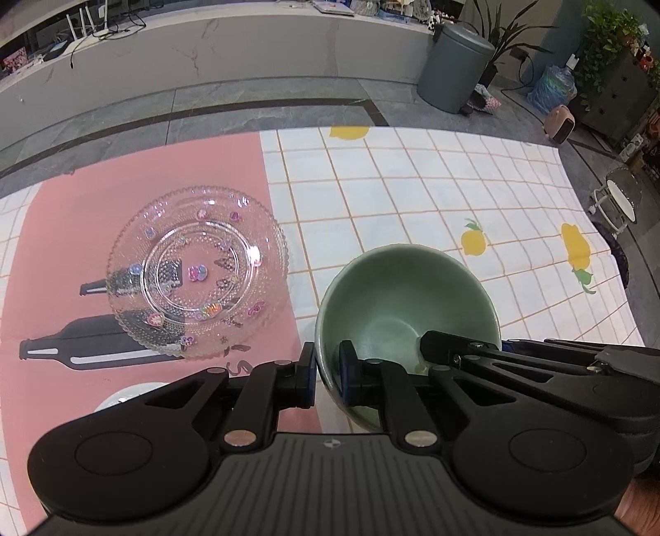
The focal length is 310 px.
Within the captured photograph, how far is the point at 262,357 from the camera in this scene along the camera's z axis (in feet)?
0.69

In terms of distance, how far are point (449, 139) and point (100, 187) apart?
444 mm

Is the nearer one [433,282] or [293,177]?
[433,282]

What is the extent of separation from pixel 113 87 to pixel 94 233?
3.814ft

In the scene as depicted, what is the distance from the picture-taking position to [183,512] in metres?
0.04

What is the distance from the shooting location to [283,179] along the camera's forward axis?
0.29m

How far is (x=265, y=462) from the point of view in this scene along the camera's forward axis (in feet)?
0.17

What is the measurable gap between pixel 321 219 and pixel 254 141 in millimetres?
130

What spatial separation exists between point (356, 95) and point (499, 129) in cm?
78.2

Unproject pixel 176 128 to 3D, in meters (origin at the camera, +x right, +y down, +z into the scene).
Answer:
(-0.538, -0.512, 0.882)

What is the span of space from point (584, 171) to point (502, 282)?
6.446ft

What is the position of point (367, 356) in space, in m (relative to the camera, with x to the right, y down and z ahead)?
(0.021, 0.047, 0.174)

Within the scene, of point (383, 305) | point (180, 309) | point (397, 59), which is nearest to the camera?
point (383, 305)

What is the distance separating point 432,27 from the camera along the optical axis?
3.443 ft

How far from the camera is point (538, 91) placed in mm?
1584

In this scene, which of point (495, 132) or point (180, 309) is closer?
point (180, 309)

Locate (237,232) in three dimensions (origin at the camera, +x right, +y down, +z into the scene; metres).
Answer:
(-0.080, -0.037, 0.255)

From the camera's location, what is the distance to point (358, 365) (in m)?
0.11

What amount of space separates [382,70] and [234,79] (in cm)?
67.3

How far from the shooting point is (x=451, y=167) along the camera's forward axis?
35.3cm

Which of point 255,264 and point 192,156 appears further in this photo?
point 192,156

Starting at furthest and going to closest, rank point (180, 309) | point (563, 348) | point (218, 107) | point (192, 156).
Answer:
1. point (218, 107)
2. point (192, 156)
3. point (180, 309)
4. point (563, 348)

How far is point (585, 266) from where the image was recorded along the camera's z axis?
1.092ft
